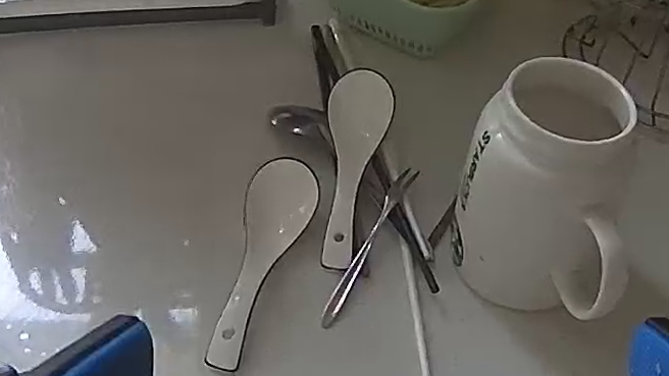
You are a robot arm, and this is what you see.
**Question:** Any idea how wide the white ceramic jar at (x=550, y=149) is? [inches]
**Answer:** 3.4

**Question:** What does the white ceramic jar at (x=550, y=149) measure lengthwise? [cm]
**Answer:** 14.2

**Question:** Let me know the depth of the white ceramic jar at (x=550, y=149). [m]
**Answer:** 0.365

